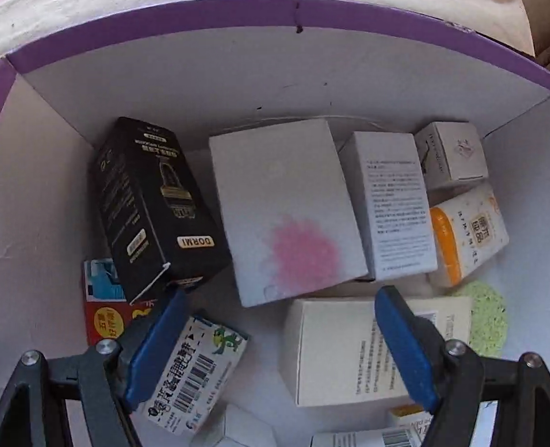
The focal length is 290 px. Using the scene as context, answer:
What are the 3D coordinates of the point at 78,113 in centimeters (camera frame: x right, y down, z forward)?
(-9.2, -5.0, 10.7)

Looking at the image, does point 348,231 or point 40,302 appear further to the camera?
point 348,231

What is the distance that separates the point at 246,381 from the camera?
0.514 feet

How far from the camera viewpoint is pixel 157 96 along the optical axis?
0.113 metres

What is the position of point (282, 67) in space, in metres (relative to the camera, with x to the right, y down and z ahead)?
(0.003, -0.063, 0.107)

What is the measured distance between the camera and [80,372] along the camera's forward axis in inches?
2.29

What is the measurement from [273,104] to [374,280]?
10.5cm

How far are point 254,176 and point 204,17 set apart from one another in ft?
0.264

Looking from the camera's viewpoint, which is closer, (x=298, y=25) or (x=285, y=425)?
(x=298, y=25)

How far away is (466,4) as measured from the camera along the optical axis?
0.327 feet

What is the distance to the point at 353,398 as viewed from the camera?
11.5 cm

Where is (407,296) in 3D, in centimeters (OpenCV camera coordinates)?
(8.6, 4.9, 17.4)

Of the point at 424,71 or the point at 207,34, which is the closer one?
the point at 207,34

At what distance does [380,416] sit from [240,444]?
4.00 inches

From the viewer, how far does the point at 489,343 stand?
16.3 centimetres

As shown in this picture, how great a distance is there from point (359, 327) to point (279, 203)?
69 millimetres

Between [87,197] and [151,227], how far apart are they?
0.068 m

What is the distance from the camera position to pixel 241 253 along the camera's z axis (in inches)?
5.37

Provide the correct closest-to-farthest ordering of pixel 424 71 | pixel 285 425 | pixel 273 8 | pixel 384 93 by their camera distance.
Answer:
1. pixel 273 8
2. pixel 424 71
3. pixel 384 93
4. pixel 285 425

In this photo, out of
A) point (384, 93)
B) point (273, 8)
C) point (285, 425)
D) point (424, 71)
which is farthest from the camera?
point (285, 425)

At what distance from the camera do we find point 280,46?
0.094 metres

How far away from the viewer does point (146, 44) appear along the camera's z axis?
0.080 m

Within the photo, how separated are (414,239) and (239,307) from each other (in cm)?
10.4
